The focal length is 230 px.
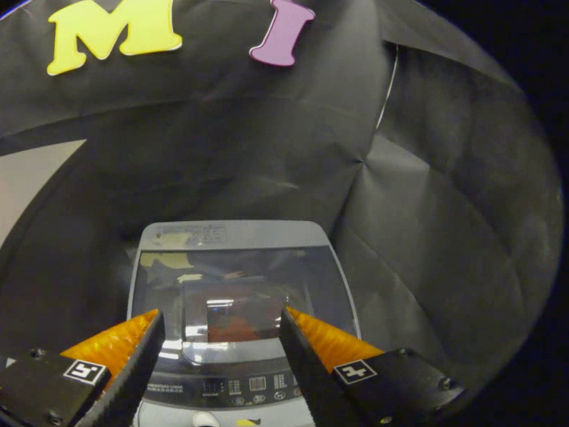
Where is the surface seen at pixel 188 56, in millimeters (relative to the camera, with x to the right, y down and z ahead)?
(-185, -431, 378)

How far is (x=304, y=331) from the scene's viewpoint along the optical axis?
0.118 metres

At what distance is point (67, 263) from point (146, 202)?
1.874ft

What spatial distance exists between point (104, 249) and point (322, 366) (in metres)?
0.338

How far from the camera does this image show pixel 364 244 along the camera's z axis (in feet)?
2.411

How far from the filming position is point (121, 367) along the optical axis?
5.8 cm

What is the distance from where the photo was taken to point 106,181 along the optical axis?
54.2 centimetres

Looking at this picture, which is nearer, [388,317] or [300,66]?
[300,66]

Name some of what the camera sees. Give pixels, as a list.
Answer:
- washing machine [241,307]

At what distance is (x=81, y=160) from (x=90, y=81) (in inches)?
13.93

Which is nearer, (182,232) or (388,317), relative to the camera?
(182,232)

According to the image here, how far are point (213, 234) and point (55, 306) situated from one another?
0.267 metres

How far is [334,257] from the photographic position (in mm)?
407

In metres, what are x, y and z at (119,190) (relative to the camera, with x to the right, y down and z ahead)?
(-0.515, -0.093, 0.591)

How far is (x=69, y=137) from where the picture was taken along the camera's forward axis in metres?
0.379

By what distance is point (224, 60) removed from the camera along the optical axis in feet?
1.411

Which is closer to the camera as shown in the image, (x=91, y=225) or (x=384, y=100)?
(x=91, y=225)

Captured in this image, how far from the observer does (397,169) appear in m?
0.604
